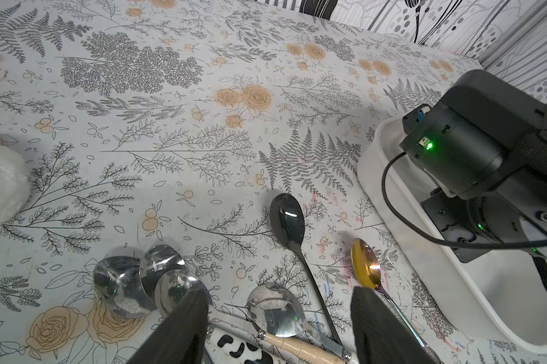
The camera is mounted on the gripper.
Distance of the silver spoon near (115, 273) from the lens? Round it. 19 centimetres.
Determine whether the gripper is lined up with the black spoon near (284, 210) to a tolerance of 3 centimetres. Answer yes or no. No.
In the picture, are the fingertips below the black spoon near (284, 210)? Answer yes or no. Yes.
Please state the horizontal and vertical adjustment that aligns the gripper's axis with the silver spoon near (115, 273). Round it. 12 centimetres to the left / 7 centimetres down.
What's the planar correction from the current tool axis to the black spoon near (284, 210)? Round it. 1 centimetre to the right / 7 centimetres down.
